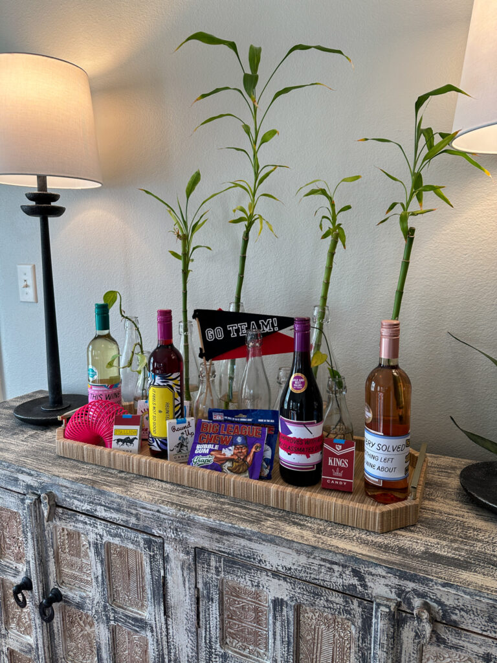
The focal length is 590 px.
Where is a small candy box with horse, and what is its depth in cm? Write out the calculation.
Pixel: (127, 433)
Endpoints: (126, 450), (129, 414)
Size in the image = √((129 − 126)² + (450 − 414)²) = 36 px
True size ≈ 7.1 cm
Distance = focal length × true size / size in the image = 590 × 7.1 / 36 = 116.4 cm
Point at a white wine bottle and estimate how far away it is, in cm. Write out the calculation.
Pixel: (101, 360)
Endpoints: (101, 303), (105, 399)
Size in the image = √((105 − 101)² + (399 − 303)²) = 96 px
True size ≈ 21.3 cm
Distance = focal length × true size / size in the image = 590 × 21.3 / 96 = 130.9 cm
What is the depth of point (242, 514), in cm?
96.4
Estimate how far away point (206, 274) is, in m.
1.44
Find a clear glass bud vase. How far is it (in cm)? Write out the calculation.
Pixel: (230, 376)
Endpoints: (226, 409), (240, 303)
Size in the image = √((240 − 226)² + (409 − 303)²) = 107 px
True size ≈ 22.9 cm
Distance = focal length × true size / size in the image = 590 × 22.9 / 107 = 126.3 cm
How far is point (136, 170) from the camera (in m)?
1.50
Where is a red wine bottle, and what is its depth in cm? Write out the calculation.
Pixel: (301, 415)
Endpoints: (300, 485), (301, 318)
Size in the image = √((301 − 300)² + (485 − 318)²) = 167 px
True size ≈ 28.7 cm
Distance = focal length × true size / size in the image = 590 × 28.7 / 167 = 101.4 cm
